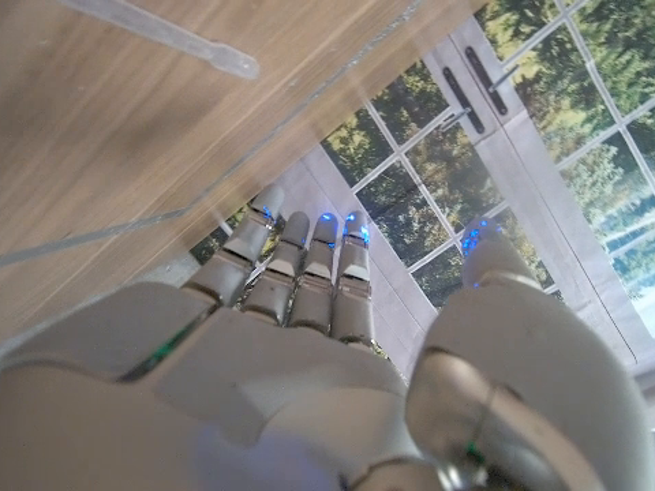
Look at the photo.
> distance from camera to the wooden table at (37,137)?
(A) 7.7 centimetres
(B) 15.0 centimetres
(B) 15.0 centimetres
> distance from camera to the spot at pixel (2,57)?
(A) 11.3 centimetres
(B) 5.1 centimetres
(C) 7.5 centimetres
(A) 11.3 centimetres
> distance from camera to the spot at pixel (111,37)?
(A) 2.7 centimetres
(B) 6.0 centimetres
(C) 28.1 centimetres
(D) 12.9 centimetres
(D) 12.9 centimetres
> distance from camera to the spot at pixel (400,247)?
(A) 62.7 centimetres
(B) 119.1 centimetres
(A) 62.7 centimetres
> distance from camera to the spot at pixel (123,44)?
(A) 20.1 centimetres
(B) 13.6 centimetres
(B) 13.6 centimetres
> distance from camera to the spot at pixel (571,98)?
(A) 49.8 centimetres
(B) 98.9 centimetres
(A) 49.8 centimetres
